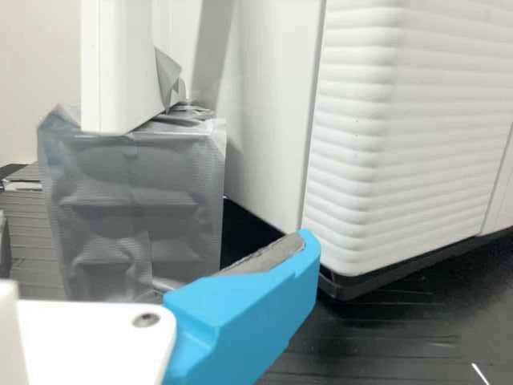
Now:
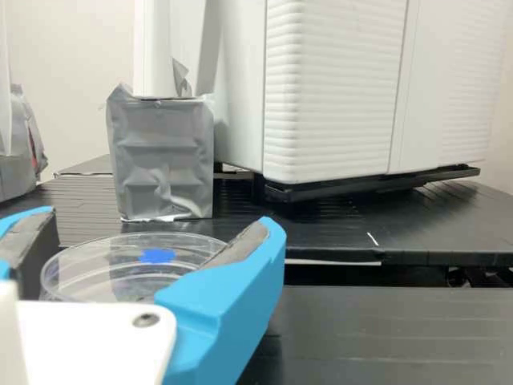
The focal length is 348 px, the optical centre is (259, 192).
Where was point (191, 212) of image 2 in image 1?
hidden
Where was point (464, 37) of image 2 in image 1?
out of view
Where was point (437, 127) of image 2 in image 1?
out of view
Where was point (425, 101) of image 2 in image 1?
out of view
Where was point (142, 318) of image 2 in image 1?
on the gripper
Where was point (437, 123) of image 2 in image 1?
out of view
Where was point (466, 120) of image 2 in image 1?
out of view
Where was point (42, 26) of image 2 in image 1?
out of view
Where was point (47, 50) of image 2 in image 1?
out of view
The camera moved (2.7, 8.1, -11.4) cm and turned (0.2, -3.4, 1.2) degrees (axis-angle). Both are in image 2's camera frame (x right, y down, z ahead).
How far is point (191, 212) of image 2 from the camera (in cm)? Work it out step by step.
In image 1: hidden, so can't triangulate
Estimated depth ≈ 33.0 cm
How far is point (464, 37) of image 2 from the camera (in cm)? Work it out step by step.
In image 1: out of view, so can't triangulate
Estimated depth ≈ 34.7 cm
